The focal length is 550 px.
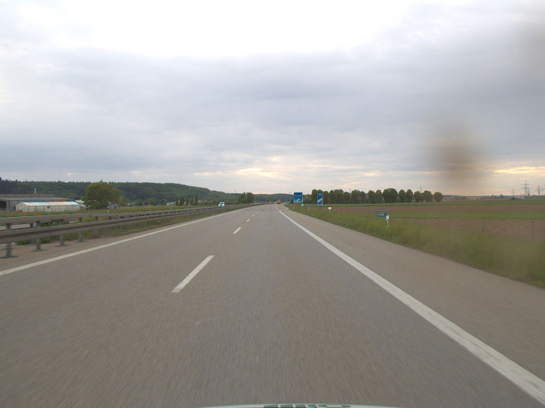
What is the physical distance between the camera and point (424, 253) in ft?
55.7

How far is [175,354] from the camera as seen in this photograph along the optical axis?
5.51 metres

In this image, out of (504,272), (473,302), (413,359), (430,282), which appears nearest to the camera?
(413,359)

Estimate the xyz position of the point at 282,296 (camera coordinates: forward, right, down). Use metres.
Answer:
(8.88, 0.16, 1.43)

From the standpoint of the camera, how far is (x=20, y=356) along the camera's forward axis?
5.35 m

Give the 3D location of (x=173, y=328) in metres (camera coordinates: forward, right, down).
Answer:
(6.59, -1.19, 1.43)

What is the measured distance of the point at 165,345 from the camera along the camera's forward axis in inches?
228

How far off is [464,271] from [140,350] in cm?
899

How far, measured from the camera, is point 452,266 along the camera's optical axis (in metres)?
13.4

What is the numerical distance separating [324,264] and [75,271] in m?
5.77

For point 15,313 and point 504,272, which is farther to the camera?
point 504,272

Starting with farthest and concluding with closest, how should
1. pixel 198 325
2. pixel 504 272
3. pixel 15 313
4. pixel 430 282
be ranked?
pixel 504 272 → pixel 430 282 → pixel 15 313 → pixel 198 325

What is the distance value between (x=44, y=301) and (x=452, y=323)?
5799mm

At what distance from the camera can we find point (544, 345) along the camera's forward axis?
19.5 ft

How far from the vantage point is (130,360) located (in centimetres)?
523

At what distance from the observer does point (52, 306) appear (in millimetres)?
7922

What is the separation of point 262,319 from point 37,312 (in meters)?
3.02

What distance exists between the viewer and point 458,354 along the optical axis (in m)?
5.52

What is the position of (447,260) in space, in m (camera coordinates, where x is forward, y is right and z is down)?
(14.97, 4.77, 1.46)

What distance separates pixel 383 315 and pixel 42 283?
6.15m

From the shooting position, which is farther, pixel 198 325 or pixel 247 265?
pixel 247 265

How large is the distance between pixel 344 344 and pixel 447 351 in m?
1.06

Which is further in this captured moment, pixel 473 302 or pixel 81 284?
pixel 81 284
